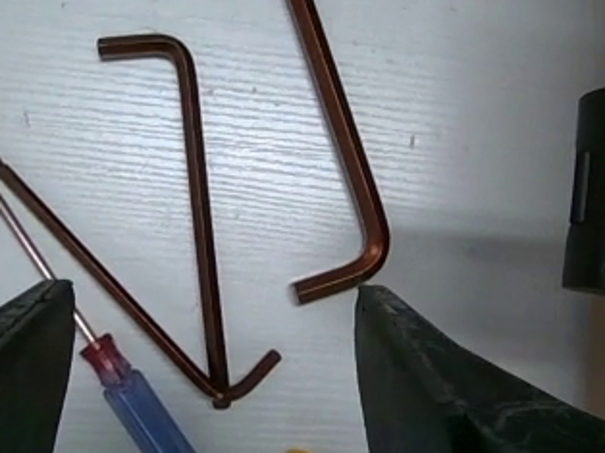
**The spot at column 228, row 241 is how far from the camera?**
32 cm

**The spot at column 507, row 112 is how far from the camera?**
34 cm

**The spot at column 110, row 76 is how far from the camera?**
32 cm

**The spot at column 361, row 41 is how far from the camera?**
33 cm

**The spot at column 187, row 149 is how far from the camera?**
32 cm

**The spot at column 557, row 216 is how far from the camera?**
34 cm

